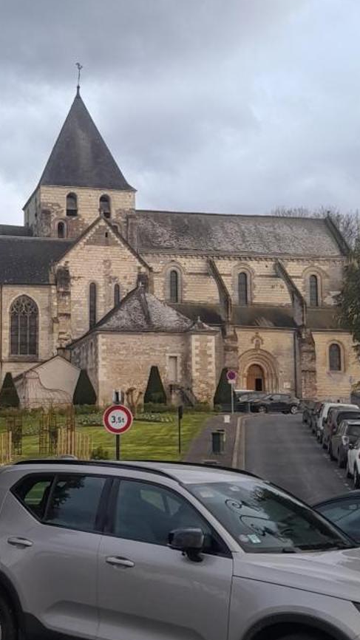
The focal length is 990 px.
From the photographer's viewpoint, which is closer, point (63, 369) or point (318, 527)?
point (318, 527)

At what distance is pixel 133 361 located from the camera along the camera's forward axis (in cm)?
6149

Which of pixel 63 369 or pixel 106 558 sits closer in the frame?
pixel 106 558

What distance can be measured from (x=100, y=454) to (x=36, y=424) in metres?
14.3

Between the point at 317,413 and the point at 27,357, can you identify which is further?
the point at 27,357

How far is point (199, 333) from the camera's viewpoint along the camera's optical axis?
208 ft

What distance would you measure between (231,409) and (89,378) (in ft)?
32.6

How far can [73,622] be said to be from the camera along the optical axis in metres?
6.64

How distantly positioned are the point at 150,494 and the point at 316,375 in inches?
2599

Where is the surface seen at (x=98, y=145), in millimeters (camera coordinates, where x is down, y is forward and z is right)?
(-13650, 77124, -6398)

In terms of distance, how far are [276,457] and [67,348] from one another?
34.3 meters

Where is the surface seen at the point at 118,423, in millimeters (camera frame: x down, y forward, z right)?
(1817, 17250, -1083)

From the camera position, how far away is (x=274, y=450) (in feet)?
116

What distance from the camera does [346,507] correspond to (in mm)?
9427

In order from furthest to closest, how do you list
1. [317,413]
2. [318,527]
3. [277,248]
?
[277,248] → [317,413] → [318,527]

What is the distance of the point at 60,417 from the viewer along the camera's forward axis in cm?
4560

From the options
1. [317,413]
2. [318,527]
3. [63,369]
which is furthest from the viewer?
[63,369]

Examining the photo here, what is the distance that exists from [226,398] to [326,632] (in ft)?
187

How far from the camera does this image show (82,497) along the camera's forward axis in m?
7.02

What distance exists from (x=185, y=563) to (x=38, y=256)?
62896 millimetres

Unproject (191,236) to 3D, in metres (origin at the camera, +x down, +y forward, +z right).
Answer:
(-6.51, 78.01, 0.88)

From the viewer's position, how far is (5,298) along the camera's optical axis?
6563 cm

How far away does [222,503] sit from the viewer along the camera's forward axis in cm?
663
